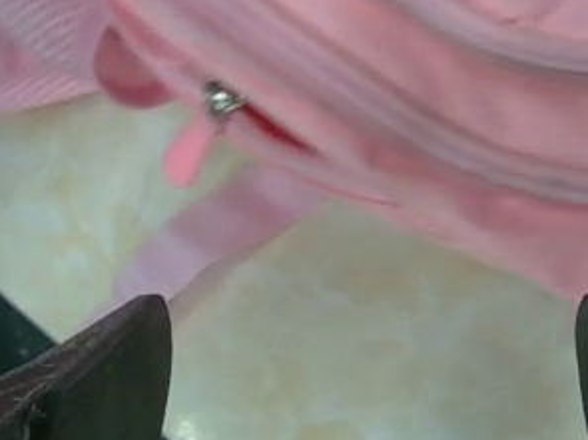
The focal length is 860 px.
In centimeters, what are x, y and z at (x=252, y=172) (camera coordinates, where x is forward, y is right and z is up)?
(29.4, -1.3, 1.6)

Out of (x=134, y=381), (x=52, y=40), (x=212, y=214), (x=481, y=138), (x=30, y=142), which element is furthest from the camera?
(x=30, y=142)

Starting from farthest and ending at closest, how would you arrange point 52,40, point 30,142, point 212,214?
point 30,142
point 212,214
point 52,40

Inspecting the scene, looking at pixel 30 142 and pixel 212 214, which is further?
pixel 30 142

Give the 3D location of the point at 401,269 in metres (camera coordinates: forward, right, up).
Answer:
(0.266, 0.034, -0.015)

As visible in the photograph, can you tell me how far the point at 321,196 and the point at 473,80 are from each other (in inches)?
4.27

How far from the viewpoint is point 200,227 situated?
29.9 cm

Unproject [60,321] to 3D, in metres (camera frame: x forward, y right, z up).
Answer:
(0.317, -0.081, -0.036)

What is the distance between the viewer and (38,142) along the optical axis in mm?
335

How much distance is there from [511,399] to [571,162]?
9.6 centimetres

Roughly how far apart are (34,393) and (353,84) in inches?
4.32

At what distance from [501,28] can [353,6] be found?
39 mm

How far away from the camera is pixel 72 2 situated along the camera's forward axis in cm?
25.6

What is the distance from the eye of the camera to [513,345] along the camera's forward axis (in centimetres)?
24.8

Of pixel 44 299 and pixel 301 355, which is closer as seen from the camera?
pixel 301 355

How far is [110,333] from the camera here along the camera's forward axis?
0.126 meters

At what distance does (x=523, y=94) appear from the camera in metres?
0.175

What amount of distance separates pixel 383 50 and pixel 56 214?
0.177 metres

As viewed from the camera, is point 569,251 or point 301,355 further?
point 301,355

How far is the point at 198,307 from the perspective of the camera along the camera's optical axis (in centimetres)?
29.4

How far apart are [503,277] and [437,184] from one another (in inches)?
2.63

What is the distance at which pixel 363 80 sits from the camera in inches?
7.46

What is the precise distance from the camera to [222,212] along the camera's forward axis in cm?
29.7
